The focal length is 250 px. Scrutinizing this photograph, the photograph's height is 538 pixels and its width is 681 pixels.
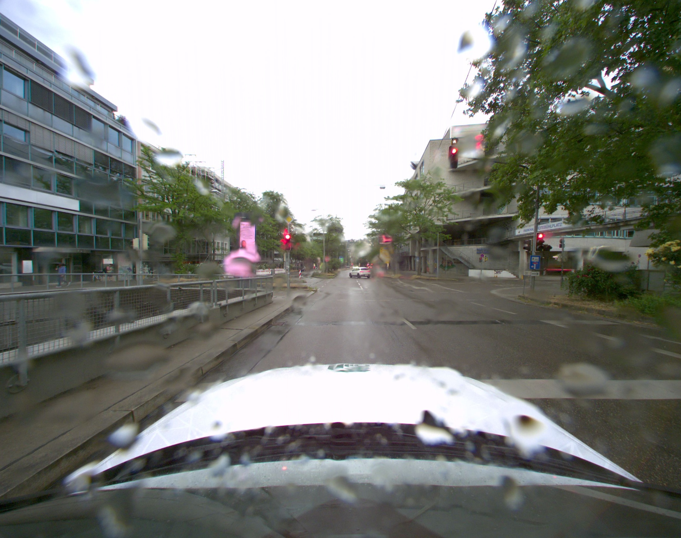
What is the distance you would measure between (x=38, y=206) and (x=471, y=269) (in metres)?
45.7

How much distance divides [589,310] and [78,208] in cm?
3473

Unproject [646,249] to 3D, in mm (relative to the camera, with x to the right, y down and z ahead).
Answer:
(8525, -510, 7216)

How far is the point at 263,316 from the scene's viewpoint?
7411 millimetres

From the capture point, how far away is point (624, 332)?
5.92m

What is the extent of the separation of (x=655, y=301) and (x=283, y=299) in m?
12.2

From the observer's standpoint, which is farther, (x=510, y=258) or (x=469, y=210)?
(x=469, y=210)

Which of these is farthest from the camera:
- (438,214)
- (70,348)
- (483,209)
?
(483,209)

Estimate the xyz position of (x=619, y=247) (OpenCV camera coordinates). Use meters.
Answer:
(36.24, -2.55, 33.69)

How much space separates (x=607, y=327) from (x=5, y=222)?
32.1 m

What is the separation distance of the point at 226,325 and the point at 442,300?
959cm

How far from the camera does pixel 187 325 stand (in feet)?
16.8

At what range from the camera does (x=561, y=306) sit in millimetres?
9689

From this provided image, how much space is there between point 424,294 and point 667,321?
9300 millimetres

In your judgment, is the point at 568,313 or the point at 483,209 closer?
the point at 568,313

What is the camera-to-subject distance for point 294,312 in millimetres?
9089

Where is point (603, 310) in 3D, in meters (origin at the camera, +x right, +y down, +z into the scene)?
(8.30, 1.37, 8.20)

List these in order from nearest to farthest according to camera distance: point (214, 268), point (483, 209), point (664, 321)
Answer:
point (664, 321), point (214, 268), point (483, 209)

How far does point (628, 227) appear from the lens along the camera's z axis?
17.4 m

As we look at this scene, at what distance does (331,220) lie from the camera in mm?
46012

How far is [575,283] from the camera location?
10.1 m

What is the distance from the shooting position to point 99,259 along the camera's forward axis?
1037 inches

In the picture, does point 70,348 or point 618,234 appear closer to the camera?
point 70,348
